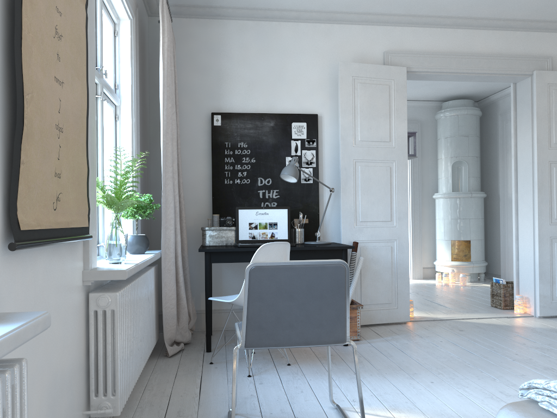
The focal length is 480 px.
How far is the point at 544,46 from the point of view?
4672 mm

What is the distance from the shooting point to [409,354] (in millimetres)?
3403

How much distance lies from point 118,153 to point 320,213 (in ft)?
6.17

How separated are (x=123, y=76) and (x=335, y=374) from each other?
242cm

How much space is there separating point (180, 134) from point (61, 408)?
284 cm

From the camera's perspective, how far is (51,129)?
1.59 m

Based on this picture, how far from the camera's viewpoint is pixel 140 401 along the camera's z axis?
2.57 metres

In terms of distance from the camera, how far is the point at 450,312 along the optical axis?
4900mm

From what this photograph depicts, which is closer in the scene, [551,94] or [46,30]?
[46,30]

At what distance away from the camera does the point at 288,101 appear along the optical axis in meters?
4.35

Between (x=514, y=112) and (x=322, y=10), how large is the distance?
2254mm

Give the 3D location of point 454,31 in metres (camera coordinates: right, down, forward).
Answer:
(1.66, -1.76, 4.56)

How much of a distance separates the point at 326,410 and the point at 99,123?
6.55 ft

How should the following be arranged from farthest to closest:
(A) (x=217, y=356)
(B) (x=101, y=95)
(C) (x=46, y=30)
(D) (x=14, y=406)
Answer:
(A) (x=217, y=356) → (B) (x=101, y=95) → (C) (x=46, y=30) → (D) (x=14, y=406)

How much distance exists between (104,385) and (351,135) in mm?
2936

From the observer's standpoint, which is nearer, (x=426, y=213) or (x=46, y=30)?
(x=46, y=30)

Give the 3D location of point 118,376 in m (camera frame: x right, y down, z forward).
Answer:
(-0.70, 0.70, 2.12)

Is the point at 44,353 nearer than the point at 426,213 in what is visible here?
Yes

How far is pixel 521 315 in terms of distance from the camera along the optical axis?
467 centimetres

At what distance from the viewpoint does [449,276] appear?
278 inches

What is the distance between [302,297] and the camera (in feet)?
6.42

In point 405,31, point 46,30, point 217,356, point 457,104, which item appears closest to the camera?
point 46,30

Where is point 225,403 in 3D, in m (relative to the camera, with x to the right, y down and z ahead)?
(-0.28, 0.98, 2.54)
